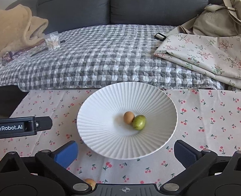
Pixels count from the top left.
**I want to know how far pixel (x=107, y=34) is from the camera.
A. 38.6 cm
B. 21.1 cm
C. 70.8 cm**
C

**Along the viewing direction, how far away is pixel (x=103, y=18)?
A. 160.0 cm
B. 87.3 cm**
B

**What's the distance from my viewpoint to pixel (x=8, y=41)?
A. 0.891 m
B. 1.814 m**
A

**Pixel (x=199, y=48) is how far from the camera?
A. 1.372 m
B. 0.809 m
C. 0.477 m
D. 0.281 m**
C

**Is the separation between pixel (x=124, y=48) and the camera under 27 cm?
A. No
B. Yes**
A

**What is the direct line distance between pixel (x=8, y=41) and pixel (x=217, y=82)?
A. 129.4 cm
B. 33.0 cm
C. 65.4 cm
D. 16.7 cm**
A

